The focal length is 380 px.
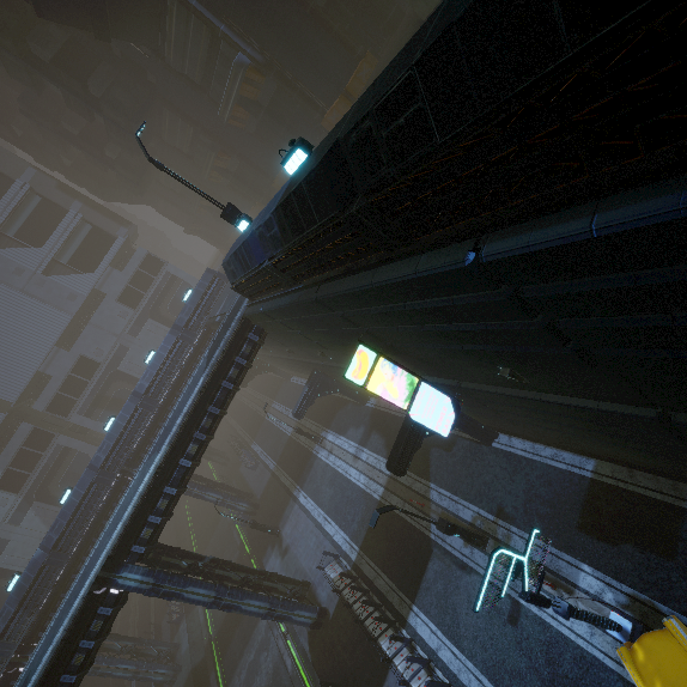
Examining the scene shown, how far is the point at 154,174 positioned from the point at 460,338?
50.3 meters

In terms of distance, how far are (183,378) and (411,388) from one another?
83.2 ft

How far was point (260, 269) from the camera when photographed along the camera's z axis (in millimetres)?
12427

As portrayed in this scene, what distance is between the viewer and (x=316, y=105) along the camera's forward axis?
2464 centimetres

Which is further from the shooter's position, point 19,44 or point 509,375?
point 19,44

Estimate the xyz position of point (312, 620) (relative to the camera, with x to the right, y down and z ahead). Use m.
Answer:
(-1.63, 15.05, 21.42)

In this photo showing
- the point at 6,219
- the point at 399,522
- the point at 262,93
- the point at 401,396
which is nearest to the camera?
the point at 401,396

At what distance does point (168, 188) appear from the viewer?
48901mm

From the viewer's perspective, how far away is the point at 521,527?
15.2 metres

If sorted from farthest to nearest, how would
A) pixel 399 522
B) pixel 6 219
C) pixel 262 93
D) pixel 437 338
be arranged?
pixel 6 219
pixel 262 93
pixel 399 522
pixel 437 338

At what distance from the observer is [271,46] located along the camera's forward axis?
22.1 meters

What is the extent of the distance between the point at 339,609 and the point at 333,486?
750cm

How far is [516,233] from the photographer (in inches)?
189

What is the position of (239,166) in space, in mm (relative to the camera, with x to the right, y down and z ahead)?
(-9812, -16856, 36243)

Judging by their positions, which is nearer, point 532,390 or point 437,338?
point 437,338

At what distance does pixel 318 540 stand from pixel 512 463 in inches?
585

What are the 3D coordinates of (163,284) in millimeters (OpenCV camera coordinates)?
(-25244, -8411, 54365)

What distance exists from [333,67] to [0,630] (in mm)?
42680

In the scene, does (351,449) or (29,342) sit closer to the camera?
(351,449)

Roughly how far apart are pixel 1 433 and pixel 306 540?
4604 cm

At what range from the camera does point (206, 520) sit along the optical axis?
48660 millimetres

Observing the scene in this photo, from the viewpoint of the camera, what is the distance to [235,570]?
72.6 ft

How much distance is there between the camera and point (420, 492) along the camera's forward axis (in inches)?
802
